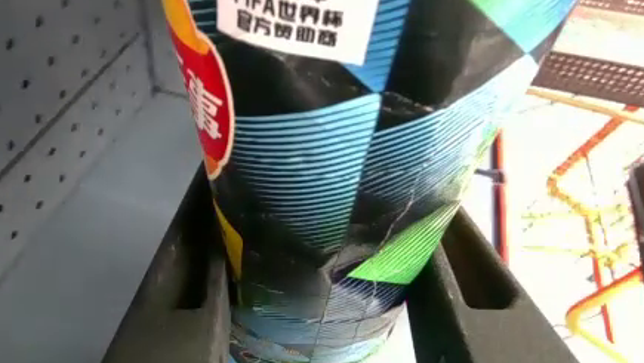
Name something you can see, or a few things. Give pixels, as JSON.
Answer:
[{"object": "twin can", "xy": [361, 137]}]

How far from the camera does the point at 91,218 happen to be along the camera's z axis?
0.310 meters

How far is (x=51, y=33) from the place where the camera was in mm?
269

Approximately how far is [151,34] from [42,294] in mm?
223

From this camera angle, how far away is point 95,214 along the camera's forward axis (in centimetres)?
31.4

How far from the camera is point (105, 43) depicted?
326mm

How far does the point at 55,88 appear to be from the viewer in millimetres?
283

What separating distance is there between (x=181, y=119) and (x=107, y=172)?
0.087 meters

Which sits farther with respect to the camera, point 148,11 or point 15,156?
point 148,11

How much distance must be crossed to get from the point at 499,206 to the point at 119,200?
0.288 metres

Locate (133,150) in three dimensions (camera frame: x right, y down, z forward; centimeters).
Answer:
(-14.6, -2.5, 36.4)

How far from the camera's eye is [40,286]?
0.271 m

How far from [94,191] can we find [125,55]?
10.7 centimetres

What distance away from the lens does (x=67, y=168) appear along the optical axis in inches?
12.30

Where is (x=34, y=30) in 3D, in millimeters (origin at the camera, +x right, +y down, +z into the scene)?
(-160, -85, 254)

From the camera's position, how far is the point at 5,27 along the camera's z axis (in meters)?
0.232
